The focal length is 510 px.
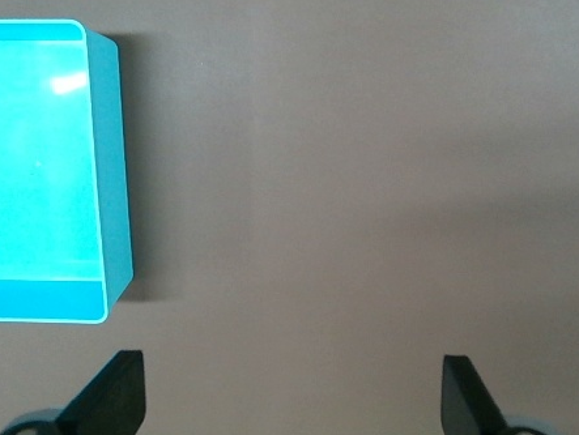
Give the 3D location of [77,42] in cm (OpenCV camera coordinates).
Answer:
(-24.9, -20.7, 60.5)

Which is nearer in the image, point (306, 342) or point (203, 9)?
point (203, 9)

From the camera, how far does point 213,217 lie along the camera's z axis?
641 millimetres

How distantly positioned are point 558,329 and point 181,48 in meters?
0.591

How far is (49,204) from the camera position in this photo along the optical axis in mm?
655

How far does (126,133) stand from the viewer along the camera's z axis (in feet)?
2.050

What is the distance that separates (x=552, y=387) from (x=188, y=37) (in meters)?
0.645

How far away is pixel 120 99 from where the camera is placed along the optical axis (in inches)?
24.16

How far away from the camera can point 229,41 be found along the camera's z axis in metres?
0.589

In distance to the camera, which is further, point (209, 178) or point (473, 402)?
point (209, 178)

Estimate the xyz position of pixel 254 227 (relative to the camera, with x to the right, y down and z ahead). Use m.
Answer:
(-0.043, 0.012, 0.640)

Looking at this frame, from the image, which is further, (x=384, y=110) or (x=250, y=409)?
(x=250, y=409)

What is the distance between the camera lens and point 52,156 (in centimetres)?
63.9

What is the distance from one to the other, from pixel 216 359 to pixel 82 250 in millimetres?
223

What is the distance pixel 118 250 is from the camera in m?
0.607

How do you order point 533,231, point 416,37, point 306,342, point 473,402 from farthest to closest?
point 306,342
point 533,231
point 416,37
point 473,402

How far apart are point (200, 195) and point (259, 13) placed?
228 millimetres

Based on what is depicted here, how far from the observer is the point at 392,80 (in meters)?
0.584

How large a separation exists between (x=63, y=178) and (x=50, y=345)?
0.750ft

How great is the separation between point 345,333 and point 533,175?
310 millimetres

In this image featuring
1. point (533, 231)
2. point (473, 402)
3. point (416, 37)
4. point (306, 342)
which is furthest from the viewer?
point (306, 342)

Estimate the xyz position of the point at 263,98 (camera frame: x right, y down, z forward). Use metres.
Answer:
(-0.030, -0.142, 0.601)

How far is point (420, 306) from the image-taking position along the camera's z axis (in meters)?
0.648
